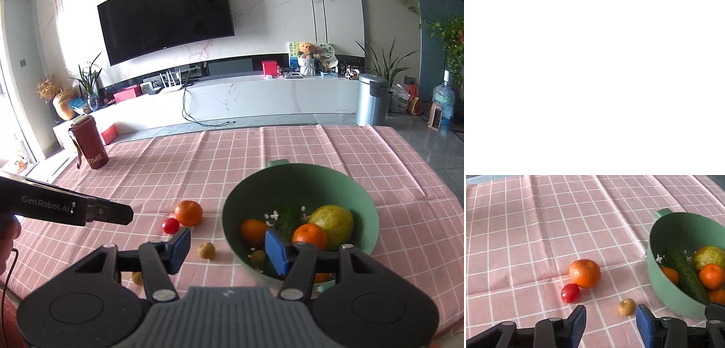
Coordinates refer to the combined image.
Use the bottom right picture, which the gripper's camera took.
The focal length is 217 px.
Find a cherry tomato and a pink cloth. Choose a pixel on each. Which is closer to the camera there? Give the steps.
Cherry tomato: pixel (570, 292), depth ≈ 29.6 cm
Pink cloth: pixel (523, 227), depth ≈ 38.9 cm
Comparison: 29.6 < 38.9
Closer: cherry tomato
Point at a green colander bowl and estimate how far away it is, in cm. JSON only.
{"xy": [702, 227], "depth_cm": 37.6}
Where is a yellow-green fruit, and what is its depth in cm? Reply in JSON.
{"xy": [709, 255], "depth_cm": 33.9}
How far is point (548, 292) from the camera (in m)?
0.31
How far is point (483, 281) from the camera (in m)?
0.30
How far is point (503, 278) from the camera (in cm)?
30.9
